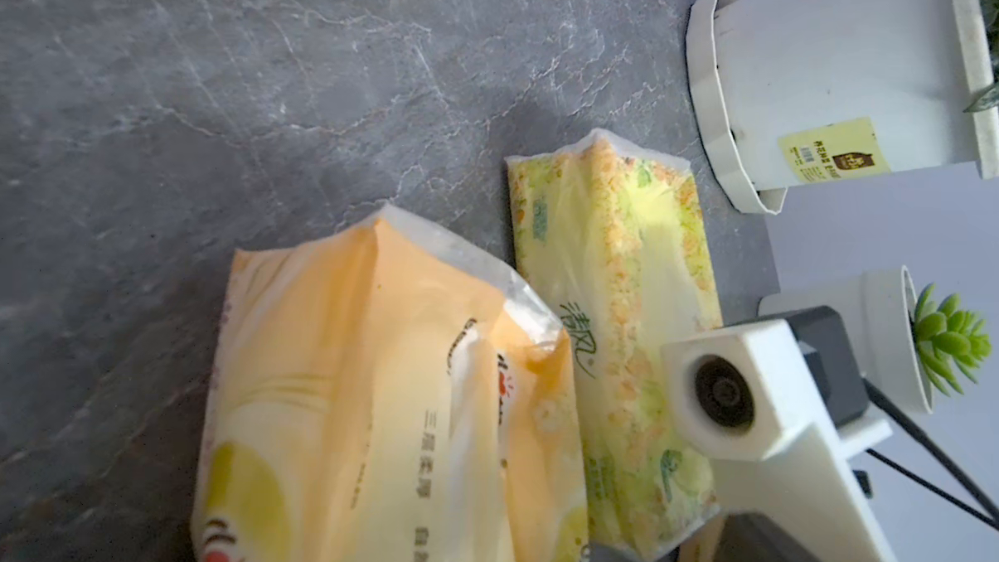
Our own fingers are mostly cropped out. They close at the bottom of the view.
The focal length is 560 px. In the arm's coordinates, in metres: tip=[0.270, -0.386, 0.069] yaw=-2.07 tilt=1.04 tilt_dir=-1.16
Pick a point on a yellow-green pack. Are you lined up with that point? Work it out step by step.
Yellow-green pack: pixel (623, 298)
Going straight down, the gripper lands at: (280, 506)
Gap right in the picture ~ 0.092 m
Gap up in the picture ~ 0.051 m
Picture right, in the arm's axes = (cos(yaw), sin(yaw)) = (cos(-2.07), sin(-2.07)) = (-0.479, -0.878)
Picture up, in the arm's axes = (-sin(yaw), cos(yaw)) = (0.878, -0.479)
Move = gap right * picture right + gap up * picture up = 0.092 * (-0.479, -0.878) + 0.051 * (0.878, -0.479) = (0.001, -0.105) m
New position = tip + move = (0.270, -0.386) + (0.001, -0.105) = (0.271, -0.491) m
Length of the move = sqrt(0.001**2 + (-0.105)**2) = 0.105 m
Lined up (within 0.02 m)? 0.105 >= 0.02, so no
